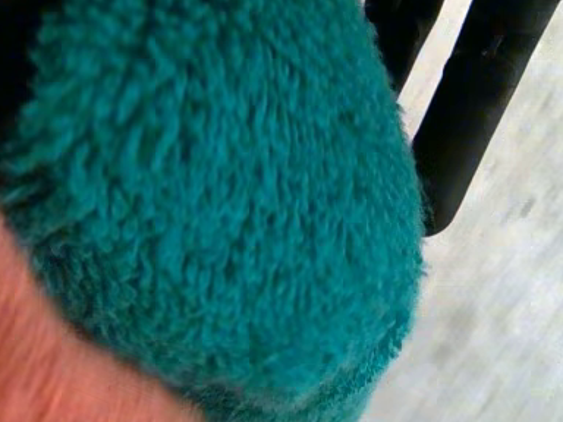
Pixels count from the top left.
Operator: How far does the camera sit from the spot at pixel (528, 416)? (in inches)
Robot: The spot at pixel (528, 416) is at a depth of 18.6 inches.
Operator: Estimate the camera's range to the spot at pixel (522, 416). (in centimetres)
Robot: Relative to the camera, the spot at pixel (522, 416) sits at a depth of 47.1 centimetres.
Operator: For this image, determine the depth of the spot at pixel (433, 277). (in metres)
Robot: Along the camera's viewing axis, the spot at pixel (433, 277) is 0.483 metres out.
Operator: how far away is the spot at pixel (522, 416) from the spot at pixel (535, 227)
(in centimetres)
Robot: The distance of the spot at pixel (535, 227) from the spot at pixel (522, 416) is about 15.3 centimetres.
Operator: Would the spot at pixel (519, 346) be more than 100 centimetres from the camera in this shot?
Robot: No
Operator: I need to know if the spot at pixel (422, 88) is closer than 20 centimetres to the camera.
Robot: No
